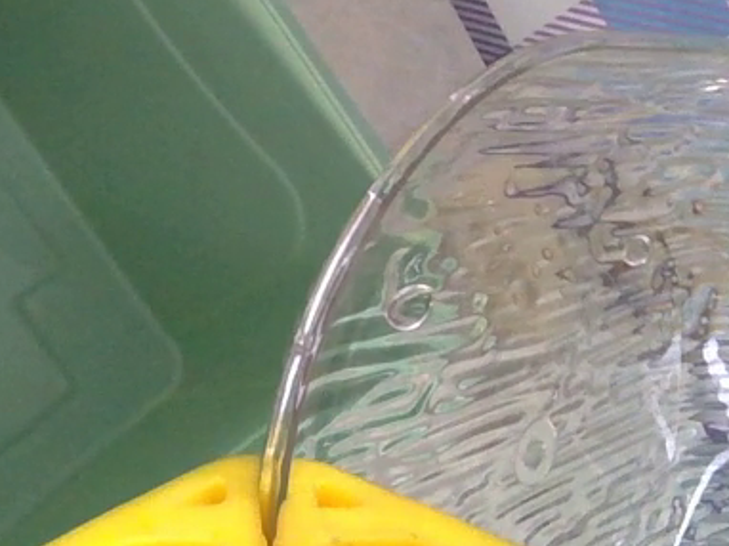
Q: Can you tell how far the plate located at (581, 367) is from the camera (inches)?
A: Roughly 6.7 inches
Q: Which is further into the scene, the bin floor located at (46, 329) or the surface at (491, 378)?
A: The bin floor located at (46, 329)
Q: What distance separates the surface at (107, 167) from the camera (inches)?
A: Roughly 14.4 inches
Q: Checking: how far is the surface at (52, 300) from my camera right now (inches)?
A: Roughly 14.9 inches
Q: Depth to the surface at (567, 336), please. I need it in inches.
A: Roughly 6.6 inches
